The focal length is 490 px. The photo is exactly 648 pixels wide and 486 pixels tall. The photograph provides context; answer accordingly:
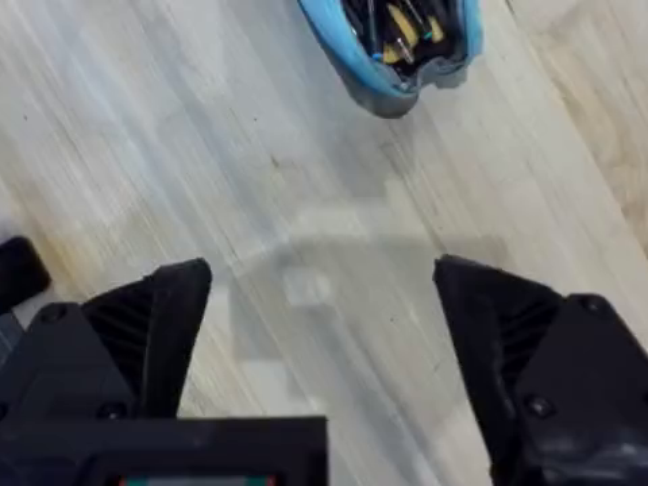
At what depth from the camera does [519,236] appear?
37.8cm

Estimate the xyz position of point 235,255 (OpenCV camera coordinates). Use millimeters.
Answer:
(-68, 10, 381)

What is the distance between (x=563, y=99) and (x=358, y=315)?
0.737ft

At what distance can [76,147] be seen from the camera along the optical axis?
376 mm

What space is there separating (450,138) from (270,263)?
16.7cm

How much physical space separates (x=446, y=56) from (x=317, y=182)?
0.127 meters

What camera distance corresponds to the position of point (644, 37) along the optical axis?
14.42 inches

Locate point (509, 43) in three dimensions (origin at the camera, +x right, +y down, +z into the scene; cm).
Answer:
(13.8, -14.9, 36.7)

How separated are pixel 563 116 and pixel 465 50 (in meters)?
0.110

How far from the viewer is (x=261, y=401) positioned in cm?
39.0

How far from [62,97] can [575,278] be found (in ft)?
1.363

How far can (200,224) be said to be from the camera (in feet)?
1.245

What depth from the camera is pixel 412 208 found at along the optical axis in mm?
377

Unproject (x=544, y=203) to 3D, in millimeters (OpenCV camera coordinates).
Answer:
(167, -30, 376)

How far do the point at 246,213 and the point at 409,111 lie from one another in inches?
5.76

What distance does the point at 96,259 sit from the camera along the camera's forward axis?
38.2 cm

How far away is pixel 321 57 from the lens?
0.369 m

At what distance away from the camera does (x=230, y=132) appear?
0.374m
